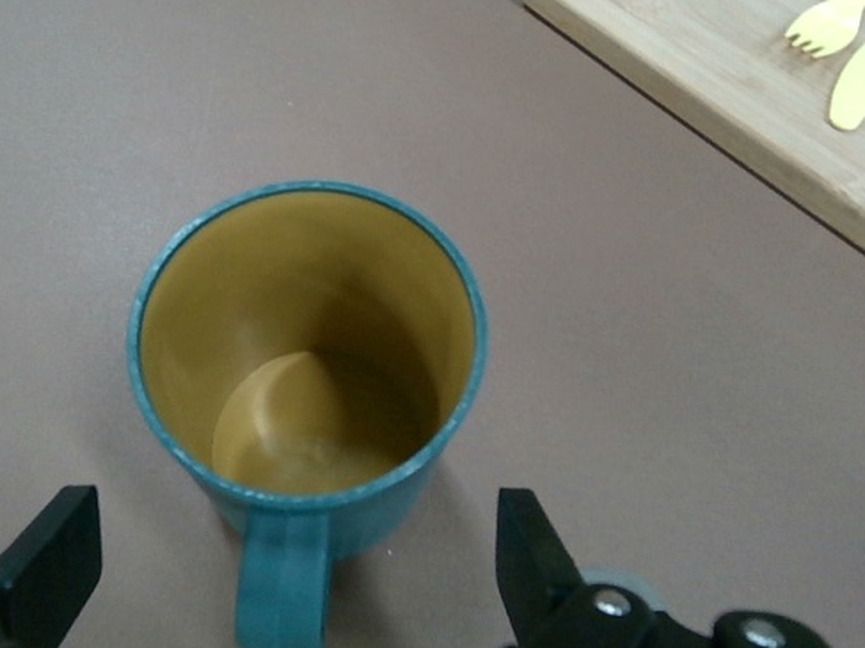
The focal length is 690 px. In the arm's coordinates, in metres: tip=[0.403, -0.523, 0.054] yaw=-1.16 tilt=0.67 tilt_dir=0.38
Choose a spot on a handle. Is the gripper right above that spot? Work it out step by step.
Handle: at (286, 561)
Going straight down, the gripper lands at: (298, 528)
Error right in the image ≈ -0.001 m
Error up in the image ≈ -0.012 m
Image right, in the arm's axes = (cos(yaw), sin(yaw)) = (cos(-1.16), sin(-1.16)) = (0.399, -0.917)
Image up, in the arm's axes = (-sin(yaw), cos(yaw)) = (0.917, 0.399)
Move = error right * image right + error up * image up = -0.001 * (0.399, -0.917) + (-0.012) * (0.917, 0.399) = (-0.011, -0.004) m
Target = tip + move = (0.403, -0.523) + (-0.011, -0.004) = (0.392, -0.527) m
Distance to move = sqrt((-0.011)^2 + (-0.004)^2) = 0.012 m
Lined up (within 0.02 m)? 0.012 < 0.02, so yes
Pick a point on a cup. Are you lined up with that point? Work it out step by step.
Cup: at (306, 332)
Going straight down, the gripper lands at: (298, 528)
Error right in the image ≈ 0.000 m
Error up in the image ≈ 0.075 m
Image right, in the arm's axes = (cos(yaw), sin(yaw)) = (cos(-1.16), sin(-1.16)) = (0.399, -0.917)
Image up, in the arm's axes = (-sin(yaw), cos(yaw)) = (0.917, 0.399)
Move = error right * image right + error up * image up = 0.000 * (0.399, -0.917) + 0.075 * (0.917, 0.399) = (0.069, 0.030) m
Target = tip + move = (0.403, -0.523) + (0.069, 0.030) = (0.472, -0.493) m
Distance to move = sqrt(0.069^2 + 0.030^2) = 0.075 m
Lined up (within 0.02 m)? 0.075 >= 0.02, so no
